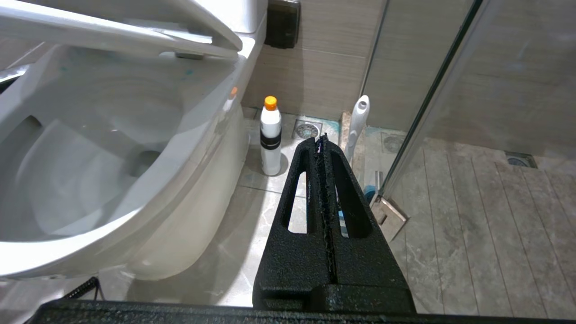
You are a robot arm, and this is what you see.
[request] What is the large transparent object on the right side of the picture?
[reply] A glass panel
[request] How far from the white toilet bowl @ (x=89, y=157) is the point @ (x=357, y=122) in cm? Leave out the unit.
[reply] 53.6
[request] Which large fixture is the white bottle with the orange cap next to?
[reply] The bottle is next to the toilet.
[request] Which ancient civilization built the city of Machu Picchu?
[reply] The Inca
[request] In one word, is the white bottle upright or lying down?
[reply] Upright
